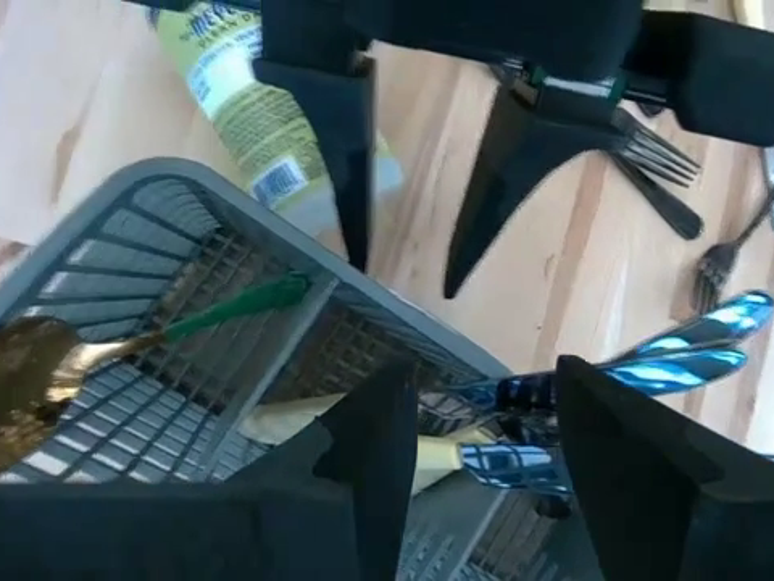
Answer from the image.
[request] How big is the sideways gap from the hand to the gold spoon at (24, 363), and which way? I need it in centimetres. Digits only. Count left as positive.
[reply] 11.1
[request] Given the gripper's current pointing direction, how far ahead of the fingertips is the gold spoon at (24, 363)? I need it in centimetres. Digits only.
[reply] 1.5
